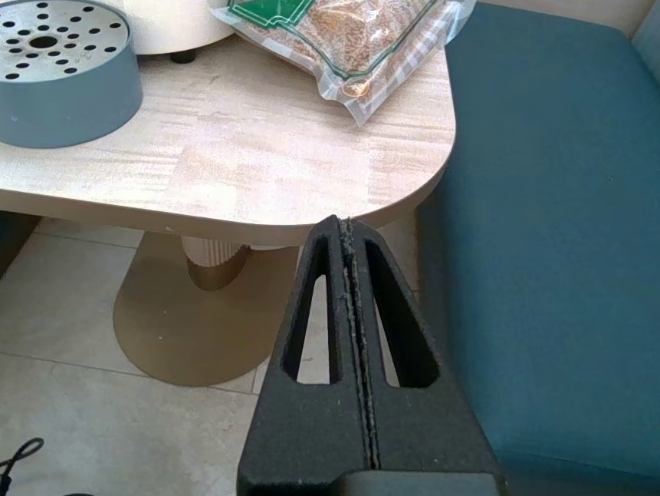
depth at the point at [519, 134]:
89.6 centimeters.
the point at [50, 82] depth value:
29.0 centimeters.
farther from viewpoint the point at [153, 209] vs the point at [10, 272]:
The point at [10, 272].
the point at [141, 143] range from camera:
33.3 centimeters.
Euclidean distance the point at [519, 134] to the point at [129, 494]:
91.8 centimeters.
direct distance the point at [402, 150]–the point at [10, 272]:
103.4 centimeters.
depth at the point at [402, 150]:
35.3 centimeters.
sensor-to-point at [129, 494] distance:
78.8 centimeters.
